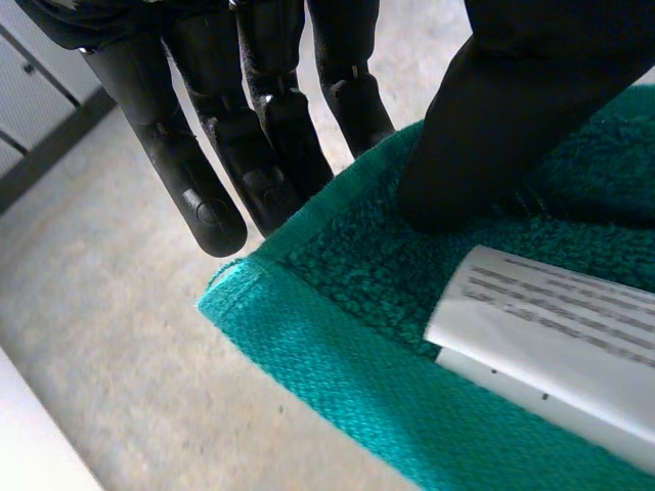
| lens-to-surface at (110, 202) distance | 105.8 centimeters |
| the surface at (63, 73) to the surface at (147, 352) straight line | 85.7 centimeters |
| the surface at (147, 352) range from camera | 81.2 centimeters |
| the surface at (158, 277) observed depth | 89.8 centimeters |
| the surface at (99, 450) distance from viewpoint | 73.9 centimeters |
